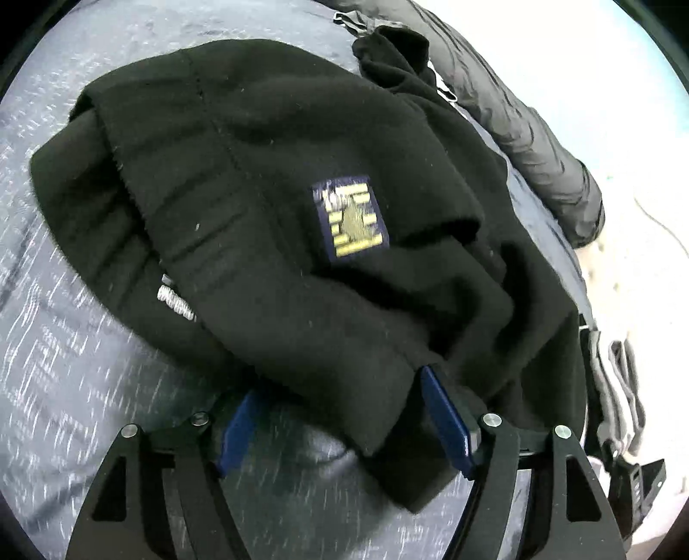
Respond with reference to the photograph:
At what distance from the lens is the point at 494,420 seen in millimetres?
72

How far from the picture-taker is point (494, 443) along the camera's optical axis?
62 millimetres

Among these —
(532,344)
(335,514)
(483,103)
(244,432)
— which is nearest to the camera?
(244,432)

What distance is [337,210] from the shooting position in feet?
0.342

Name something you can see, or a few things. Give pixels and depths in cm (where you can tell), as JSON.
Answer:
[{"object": "blue patterned bedspread", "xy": [64, 387]}, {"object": "black fleece garment", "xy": [280, 215], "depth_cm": 10.1}]

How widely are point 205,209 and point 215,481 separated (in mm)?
89

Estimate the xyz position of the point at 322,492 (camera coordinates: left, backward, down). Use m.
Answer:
(0.010, -0.101, 0.092)

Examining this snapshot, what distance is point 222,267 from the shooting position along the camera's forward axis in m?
0.088

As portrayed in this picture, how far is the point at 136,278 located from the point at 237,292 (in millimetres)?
50

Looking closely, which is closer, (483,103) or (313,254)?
(313,254)

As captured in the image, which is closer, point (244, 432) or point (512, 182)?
point (244, 432)

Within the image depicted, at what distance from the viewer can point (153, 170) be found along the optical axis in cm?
7.2

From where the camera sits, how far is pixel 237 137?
3.52 inches

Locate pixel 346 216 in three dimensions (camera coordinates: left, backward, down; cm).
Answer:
(-0.1, -10.6, -3.3)

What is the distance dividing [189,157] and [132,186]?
25mm

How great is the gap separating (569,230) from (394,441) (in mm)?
1125

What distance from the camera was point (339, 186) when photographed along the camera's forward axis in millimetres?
103

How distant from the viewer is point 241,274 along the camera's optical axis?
0.091 meters
